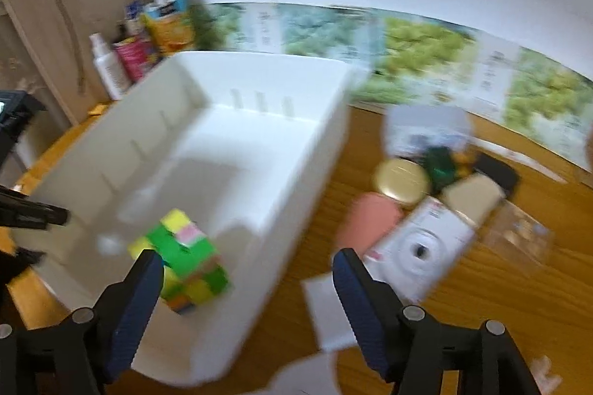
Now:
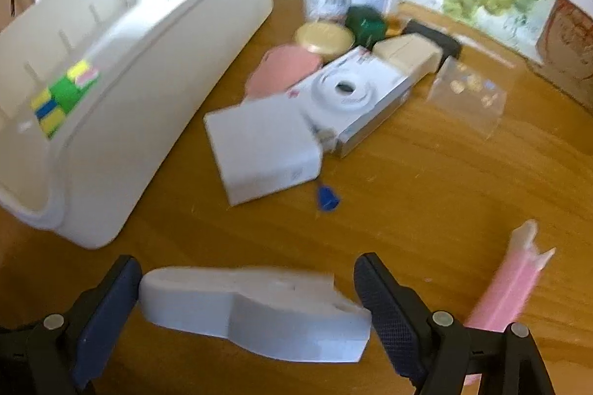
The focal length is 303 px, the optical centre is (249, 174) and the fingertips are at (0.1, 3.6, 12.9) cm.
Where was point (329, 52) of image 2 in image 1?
[406, 201]
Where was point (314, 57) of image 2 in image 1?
[393, 207]
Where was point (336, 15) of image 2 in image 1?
[413, 153]
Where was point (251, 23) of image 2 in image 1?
[334, 161]
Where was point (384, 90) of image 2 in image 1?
[453, 250]
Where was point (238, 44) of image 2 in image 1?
[323, 188]
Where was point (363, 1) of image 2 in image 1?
[440, 141]
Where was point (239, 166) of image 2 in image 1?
[335, 338]
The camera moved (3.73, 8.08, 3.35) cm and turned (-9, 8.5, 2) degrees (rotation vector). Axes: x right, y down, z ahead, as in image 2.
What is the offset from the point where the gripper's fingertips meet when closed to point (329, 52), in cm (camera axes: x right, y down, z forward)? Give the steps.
In image 1: (406, 201)
Lens distortion: too large to triangulate
Depth by eye ≈ 22.8 cm
Right of the camera ≈ 6.6 cm
Down from the camera ≈ -10.0 cm
Offset = (right, down, depth) − fingertips = (6.6, -10.0, 22.8) − (0.1, 3.6, 12.9) = (6.5, -13.6, 9.9) cm
Would closing now pinch that exact spot? no
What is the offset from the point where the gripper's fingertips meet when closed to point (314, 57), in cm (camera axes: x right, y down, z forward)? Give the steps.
In image 1: (393, 207)
Lens distortion: too large to triangulate
Depth by eye ≈ 22.1 cm
Right of the camera ≈ 5.1 cm
Down from the camera ≈ -9.2 cm
Offset = (right, down, depth) − fingertips = (5.1, -9.2, 22.1) − (0.1, 3.6, 12.9) = (5.0, -12.8, 9.2) cm
Would closing now pinch that exact spot? no
